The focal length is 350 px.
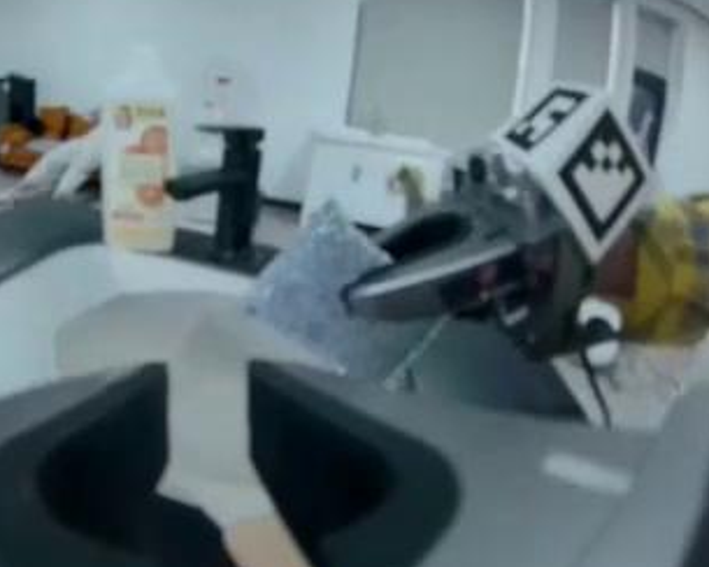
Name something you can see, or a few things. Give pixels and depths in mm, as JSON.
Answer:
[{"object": "handle", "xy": [235, 135], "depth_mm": 382}]

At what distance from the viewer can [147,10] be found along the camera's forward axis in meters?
2.07

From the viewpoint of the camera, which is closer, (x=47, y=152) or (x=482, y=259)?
(x=482, y=259)

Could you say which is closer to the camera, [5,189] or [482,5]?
[5,189]

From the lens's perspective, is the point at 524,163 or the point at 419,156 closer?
the point at 524,163

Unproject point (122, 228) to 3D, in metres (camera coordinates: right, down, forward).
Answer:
(-0.288, -0.059, 0.372)

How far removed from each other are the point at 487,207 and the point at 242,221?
0.31 m

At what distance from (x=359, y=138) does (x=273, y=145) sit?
0.77 metres

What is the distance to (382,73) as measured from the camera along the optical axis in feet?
8.79

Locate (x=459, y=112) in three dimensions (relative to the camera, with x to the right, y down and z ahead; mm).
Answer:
(968, -1371, 2905)

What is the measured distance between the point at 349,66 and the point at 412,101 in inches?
23.69

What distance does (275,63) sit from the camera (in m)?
2.50

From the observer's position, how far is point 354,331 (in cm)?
23.6

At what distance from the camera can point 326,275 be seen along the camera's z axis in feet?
0.73

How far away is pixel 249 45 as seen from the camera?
2395 millimetres

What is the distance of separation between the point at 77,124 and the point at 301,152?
222.0 centimetres

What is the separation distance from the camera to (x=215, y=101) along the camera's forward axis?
2423 millimetres

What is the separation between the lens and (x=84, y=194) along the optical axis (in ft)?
7.22
